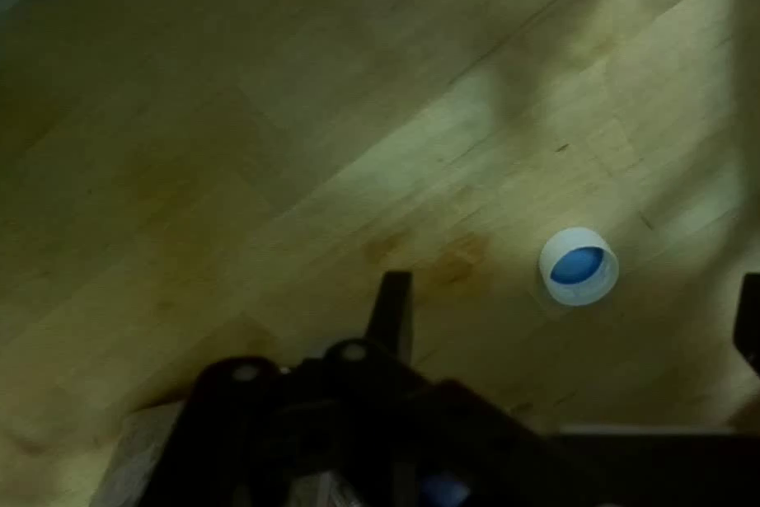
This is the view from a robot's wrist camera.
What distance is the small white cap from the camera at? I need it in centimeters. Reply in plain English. As far as I can tell, the small white cap is 24.7cm from the camera.
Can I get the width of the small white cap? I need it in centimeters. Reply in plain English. The small white cap is approximately 3.2cm in width.
